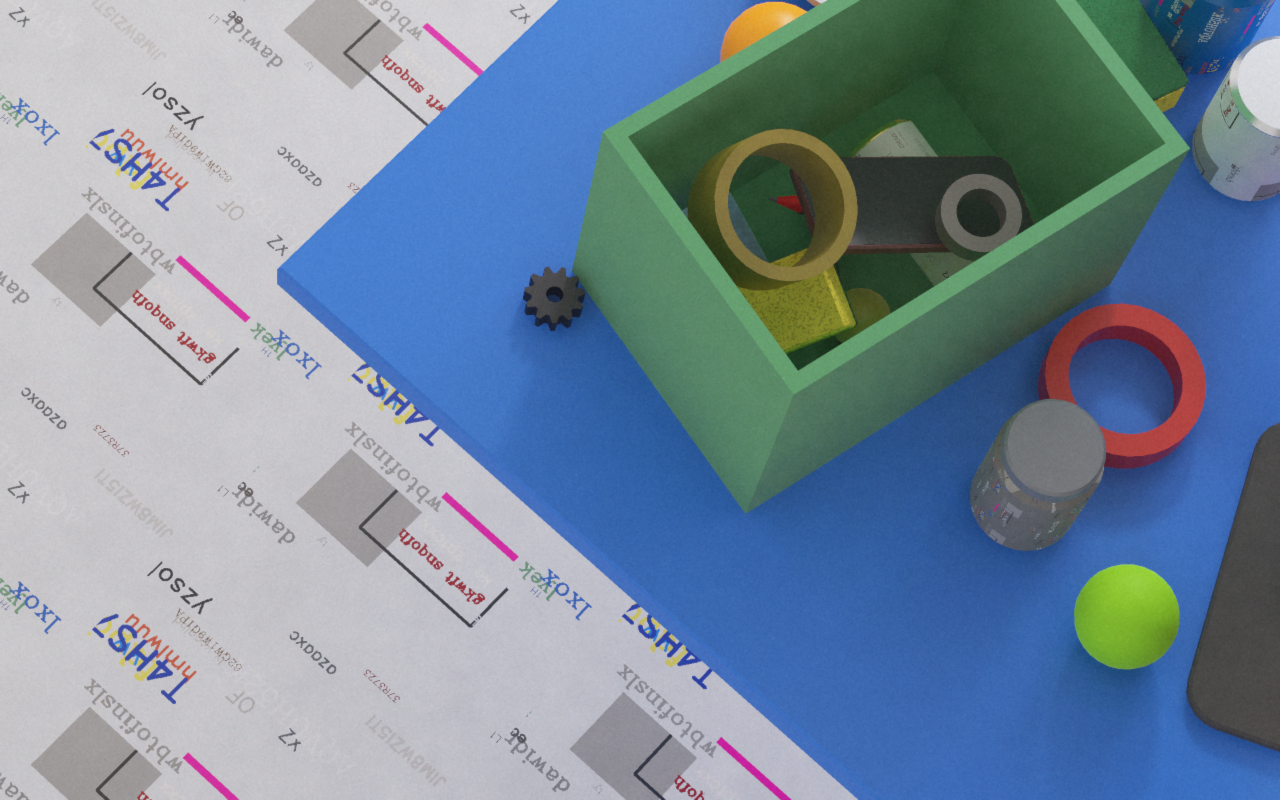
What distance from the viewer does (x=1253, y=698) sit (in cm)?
234.6

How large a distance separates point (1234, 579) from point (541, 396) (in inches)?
18.26

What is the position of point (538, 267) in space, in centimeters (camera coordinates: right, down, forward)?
(-6.7, -8.7, 241.1)

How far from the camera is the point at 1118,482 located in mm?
2400

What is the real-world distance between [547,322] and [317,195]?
74.5 cm

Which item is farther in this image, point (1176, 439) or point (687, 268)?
point (1176, 439)

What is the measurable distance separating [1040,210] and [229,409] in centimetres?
84.2

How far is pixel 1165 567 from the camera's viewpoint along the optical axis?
7.816 ft

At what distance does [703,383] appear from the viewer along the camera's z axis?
229.7cm

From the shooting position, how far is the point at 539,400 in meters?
2.378

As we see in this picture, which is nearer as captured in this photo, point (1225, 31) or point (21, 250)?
point (1225, 31)

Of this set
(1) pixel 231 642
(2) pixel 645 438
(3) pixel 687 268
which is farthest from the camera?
(1) pixel 231 642

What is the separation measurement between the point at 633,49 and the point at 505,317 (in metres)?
0.215

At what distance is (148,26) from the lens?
10.294ft

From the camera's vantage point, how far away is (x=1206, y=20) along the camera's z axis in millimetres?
2431

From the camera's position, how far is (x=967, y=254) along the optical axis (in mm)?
2302

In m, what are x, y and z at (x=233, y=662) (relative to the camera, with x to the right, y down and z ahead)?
(-0.327, 0.211, 2.950)
